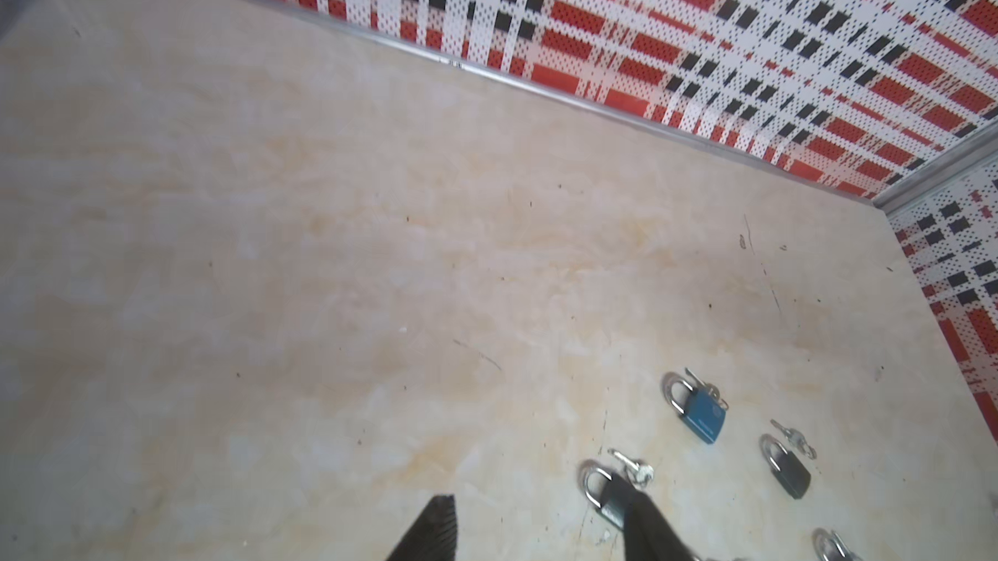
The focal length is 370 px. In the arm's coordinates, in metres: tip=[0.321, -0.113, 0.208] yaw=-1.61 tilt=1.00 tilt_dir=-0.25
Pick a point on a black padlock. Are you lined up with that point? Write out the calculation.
Black padlock: at (794, 477)
Spot straight below the gripper: (446, 524)
Gap right in the picture: about 0.329 m
Gap up in the picture: about 0.034 m
Picture right, in the arm's axes = (cos(yaw), sin(yaw)) = (cos(-1.61), sin(-1.61)) = (-0.039, -0.999)
Picture up, in the arm's axes = (-sin(yaw), cos(yaw)) = (0.999, -0.039)
Move = gap right * picture right + gap up * picture up = 0.329 * (-0.039, -0.999) + 0.034 * (0.999, -0.039) = (0.021, -0.330) m
Goal = tip + move = (0.321, -0.113) + (0.021, -0.330) = (0.342, -0.443) m
Length of the move = sqrt(0.021^2 + (-0.330)^2) = 0.331 m
Lined up (within 0.02 m)? 0.331 >= 0.02, so no
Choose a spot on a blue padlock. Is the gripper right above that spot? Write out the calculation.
Blue padlock: at (702, 414)
Spot straight below the gripper: (446, 524)
Gap right in the picture: about 0.226 m
Gap up in the picture: about 0.082 m
Picture right, in the arm's axes = (cos(yaw), sin(yaw)) = (cos(-1.61), sin(-1.61)) = (-0.039, -0.999)
Picture up, in the arm's axes = (-sin(yaw), cos(yaw)) = (0.999, -0.039)
Move = gap right * picture right + gap up * picture up = 0.226 * (-0.039, -0.999) + 0.082 * (0.999, -0.039) = (0.073, -0.229) m
Goal = tip + move = (0.321, -0.113) + (0.073, -0.229) = (0.394, -0.342) m
Length of the move = sqrt(0.073^2 + (-0.229)^2) = 0.240 m
Lined up (within 0.02 m)? 0.240 >= 0.02, so no
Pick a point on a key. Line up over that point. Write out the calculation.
Key: at (639, 472)
Spot straight below the gripper: (446, 524)
Gap right in the picture: about 0.161 m
Gap up in the picture: about 0.035 m
Picture right, in the arm's axes = (cos(yaw), sin(yaw)) = (cos(-1.61), sin(-1.61)) = (-0.039, -0.999)
Picture up, in the arm's axes = (-sin(yaw), cos(yaw)) = (0.999, -0.039)
Move = gap right * picture right + gap up * picture up = 0.161 * (-0.039, -0.999) + 0.035 * (0.999, -0.039) = (0.029, -0.162) m
Goal = tip + move = (0.321, -0.113) + (0.029, -0.162) = (0.350, -0.275) m
Length of the move = sqrt(0.029^2 + (-0.162)^2) = 0.165 m
Lined up before moving (within 0.02 m)? 0.165 >= 0.02, so no
